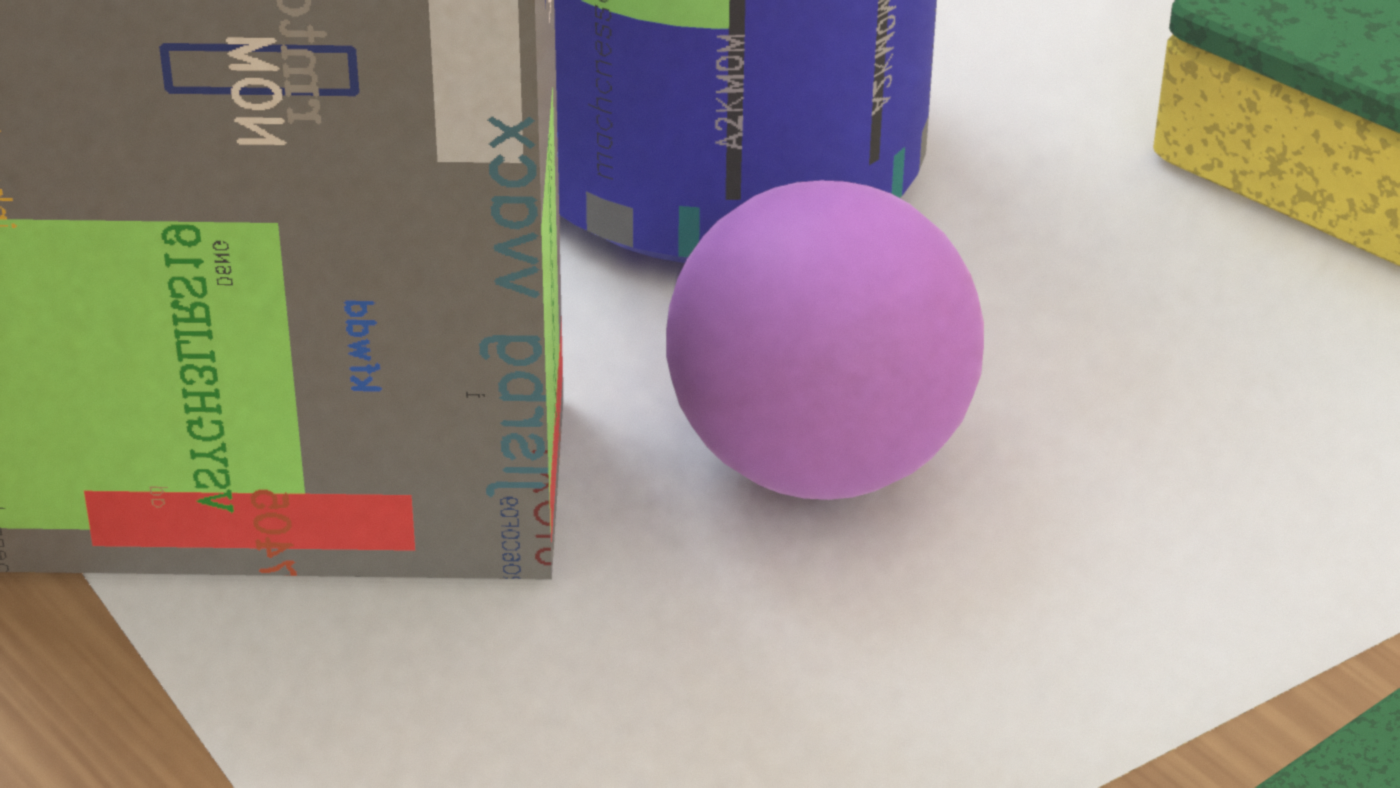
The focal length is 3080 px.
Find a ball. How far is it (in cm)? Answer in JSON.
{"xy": [825, 339], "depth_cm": 41.7}
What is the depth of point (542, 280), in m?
0.40
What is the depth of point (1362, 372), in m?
0.47
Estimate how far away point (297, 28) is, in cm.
37.3
